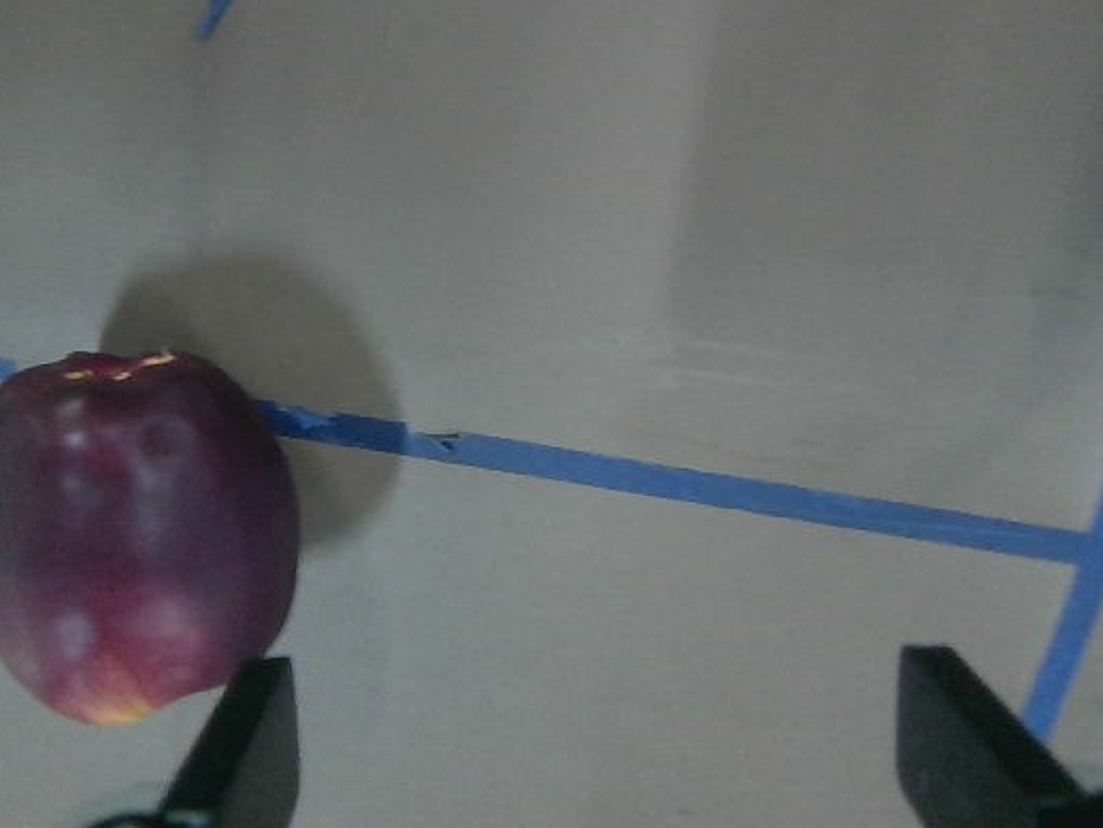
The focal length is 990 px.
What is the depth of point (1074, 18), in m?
0.23
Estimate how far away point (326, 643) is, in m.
0.29
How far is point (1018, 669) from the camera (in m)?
0.28
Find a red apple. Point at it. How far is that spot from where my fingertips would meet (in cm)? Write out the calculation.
Where the fingertips would meet: at (590, 673), depth ≈ 16.0 cm
Red apple: at (133, 507), depth ≈ 22.2 cm
Forward = object depth − fingertip depth = 22.2 − 16.0 = 6.2 cm
Right of the fingertips ≈ -9.8 cm
Down from the fingertips ≈ -1.5 cm
Distance = √(forward² + right² + down²) = √(6.2² + (-9.8)² + (-1.5)²) = 11.7 cm
